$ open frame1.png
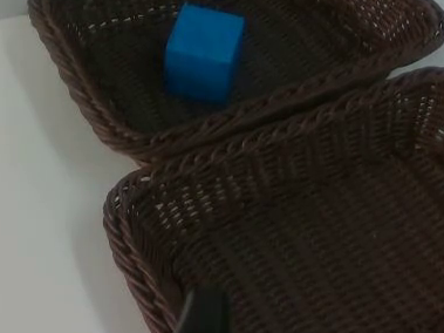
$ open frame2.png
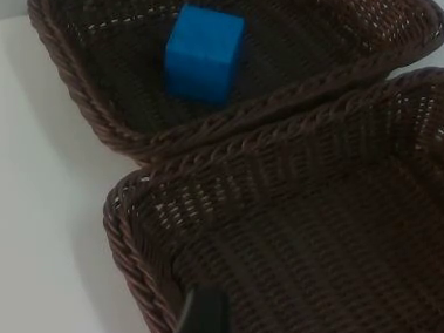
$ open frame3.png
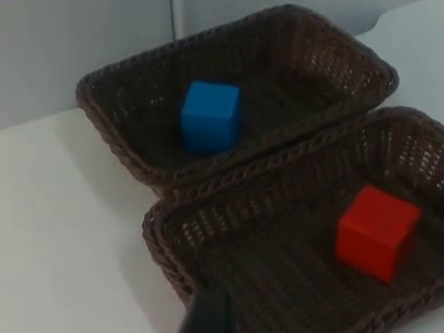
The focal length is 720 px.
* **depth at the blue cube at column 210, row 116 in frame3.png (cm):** 68.5
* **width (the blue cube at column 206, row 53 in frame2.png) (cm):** 5.3
